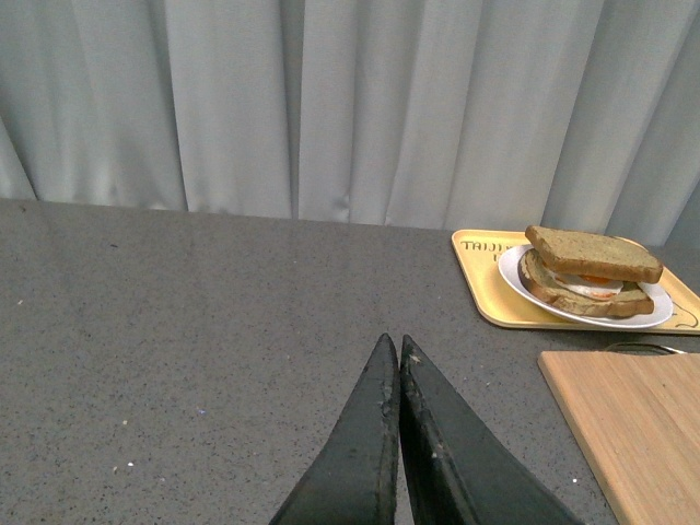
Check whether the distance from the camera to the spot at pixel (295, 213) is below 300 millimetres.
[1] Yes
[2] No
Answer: 2
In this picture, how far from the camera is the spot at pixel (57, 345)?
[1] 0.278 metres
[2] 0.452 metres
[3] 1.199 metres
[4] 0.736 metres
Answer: 2
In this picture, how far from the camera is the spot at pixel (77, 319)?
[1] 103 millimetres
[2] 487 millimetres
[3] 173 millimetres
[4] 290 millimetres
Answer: 2
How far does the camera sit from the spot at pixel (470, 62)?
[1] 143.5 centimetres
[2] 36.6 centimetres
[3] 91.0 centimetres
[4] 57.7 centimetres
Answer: 4
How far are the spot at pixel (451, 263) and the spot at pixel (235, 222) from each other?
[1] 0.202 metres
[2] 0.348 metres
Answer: 2
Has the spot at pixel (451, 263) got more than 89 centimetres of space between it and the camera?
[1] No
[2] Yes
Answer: 1
